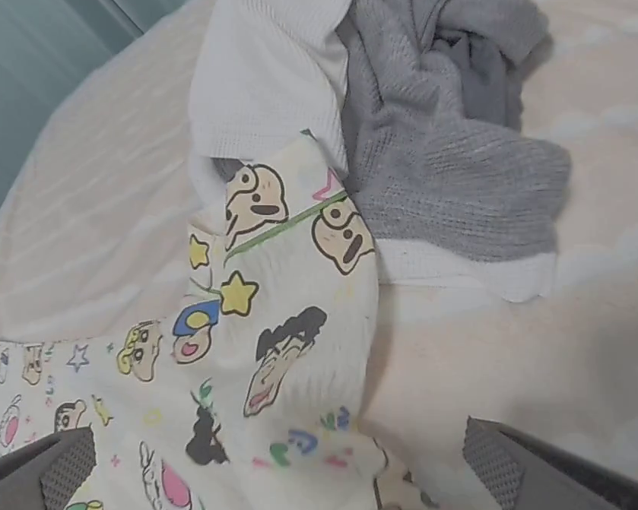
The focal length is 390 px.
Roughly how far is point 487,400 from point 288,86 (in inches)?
7.36

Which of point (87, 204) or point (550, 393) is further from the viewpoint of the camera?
point (87, 204)

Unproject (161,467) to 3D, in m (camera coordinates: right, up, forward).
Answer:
(-0.086, -0.122, 0.196)

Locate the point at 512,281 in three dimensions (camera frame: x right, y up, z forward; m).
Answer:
(0.083, -0.012, 0.162)

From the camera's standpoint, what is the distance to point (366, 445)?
0.142m

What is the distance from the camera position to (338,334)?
16.9cm

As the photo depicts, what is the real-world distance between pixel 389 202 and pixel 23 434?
34.8 centimetres

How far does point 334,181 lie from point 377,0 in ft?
0.345

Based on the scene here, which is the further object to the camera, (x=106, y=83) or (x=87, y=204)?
(x=106, y=83)

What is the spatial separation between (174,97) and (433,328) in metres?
0.491

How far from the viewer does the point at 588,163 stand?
18.0 centimetres

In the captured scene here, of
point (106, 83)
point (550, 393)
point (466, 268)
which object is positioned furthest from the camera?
point (106, 83)

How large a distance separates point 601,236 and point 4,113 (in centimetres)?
183.9

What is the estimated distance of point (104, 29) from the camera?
1.080 m

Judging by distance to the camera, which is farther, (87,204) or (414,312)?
(87,204)

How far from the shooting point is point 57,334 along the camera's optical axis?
333 mm

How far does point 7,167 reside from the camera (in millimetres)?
1419

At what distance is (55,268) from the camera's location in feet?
1.352

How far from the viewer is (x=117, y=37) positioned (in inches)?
43.90

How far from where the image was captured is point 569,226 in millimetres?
170

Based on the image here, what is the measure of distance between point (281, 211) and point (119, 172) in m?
0.369

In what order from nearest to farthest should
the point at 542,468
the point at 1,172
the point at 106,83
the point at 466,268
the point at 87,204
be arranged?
the point at 542,468
the point at 466,268
the point at 87,204
the point at 106,83
the point at 1,172

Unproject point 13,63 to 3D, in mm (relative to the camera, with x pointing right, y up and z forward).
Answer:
(-1107, 704, 1083)
